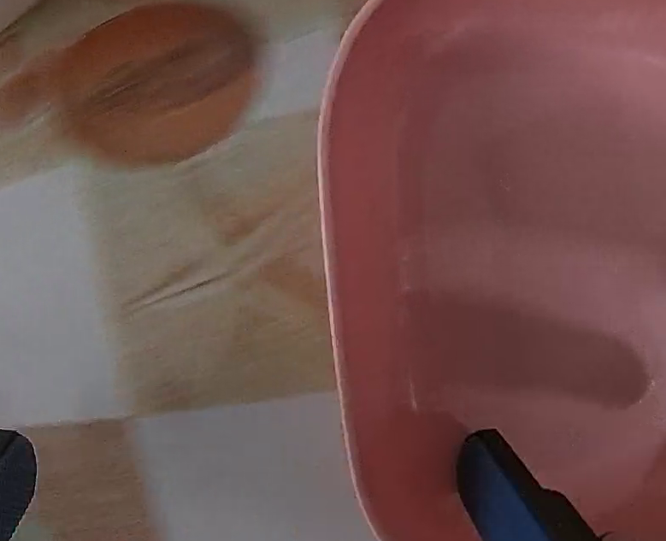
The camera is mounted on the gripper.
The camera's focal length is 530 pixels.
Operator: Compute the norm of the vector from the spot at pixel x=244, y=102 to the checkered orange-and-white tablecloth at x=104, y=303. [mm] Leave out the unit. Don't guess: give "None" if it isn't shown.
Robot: 46
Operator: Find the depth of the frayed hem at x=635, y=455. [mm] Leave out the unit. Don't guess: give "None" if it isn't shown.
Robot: None
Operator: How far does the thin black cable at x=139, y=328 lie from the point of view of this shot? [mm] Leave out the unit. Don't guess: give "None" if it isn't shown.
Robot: None
